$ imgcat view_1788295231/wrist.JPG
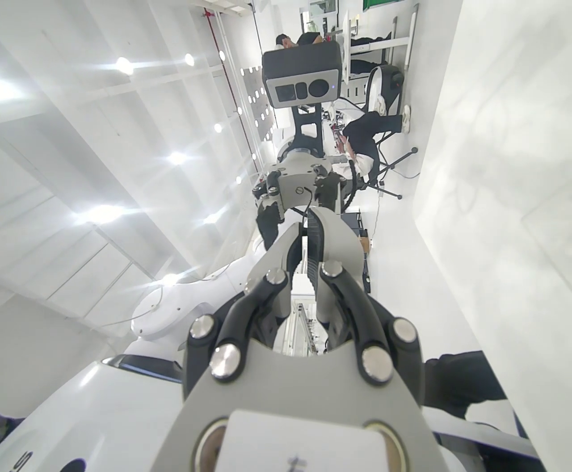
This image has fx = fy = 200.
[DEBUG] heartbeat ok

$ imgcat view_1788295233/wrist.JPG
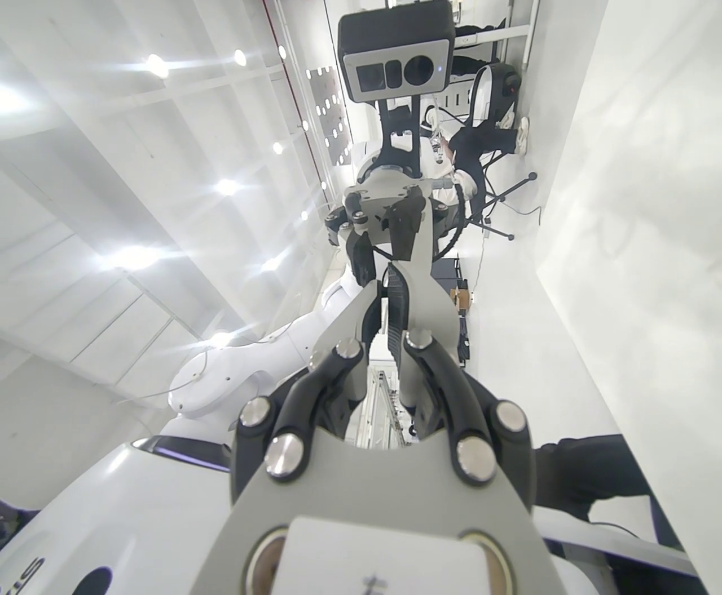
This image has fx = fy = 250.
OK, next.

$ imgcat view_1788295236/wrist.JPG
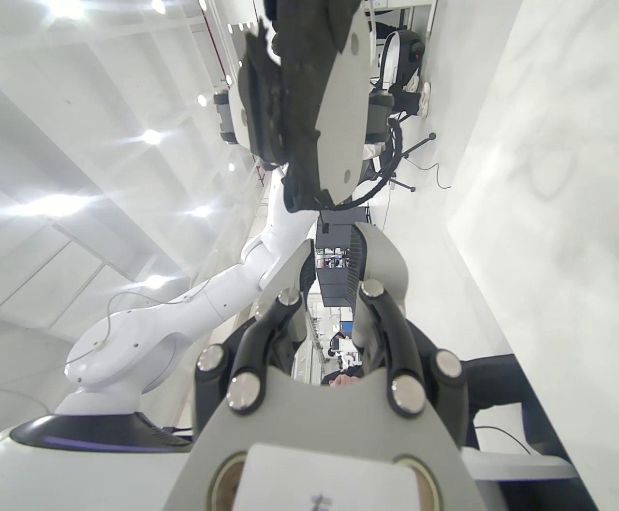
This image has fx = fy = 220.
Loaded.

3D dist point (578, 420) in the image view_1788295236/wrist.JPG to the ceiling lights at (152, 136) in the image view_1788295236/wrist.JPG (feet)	16.8
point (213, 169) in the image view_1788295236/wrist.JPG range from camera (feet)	15.9
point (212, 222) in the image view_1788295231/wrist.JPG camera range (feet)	16.0
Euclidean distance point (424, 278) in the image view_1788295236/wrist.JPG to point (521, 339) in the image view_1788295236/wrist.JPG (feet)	7.2
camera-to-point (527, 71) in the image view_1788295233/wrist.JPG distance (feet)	7.0
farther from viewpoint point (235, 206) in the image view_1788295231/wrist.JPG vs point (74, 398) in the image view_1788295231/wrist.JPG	point (235, 206) in the image view_1788295231/wrist.JPG
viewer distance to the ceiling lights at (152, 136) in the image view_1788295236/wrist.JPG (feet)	12.1
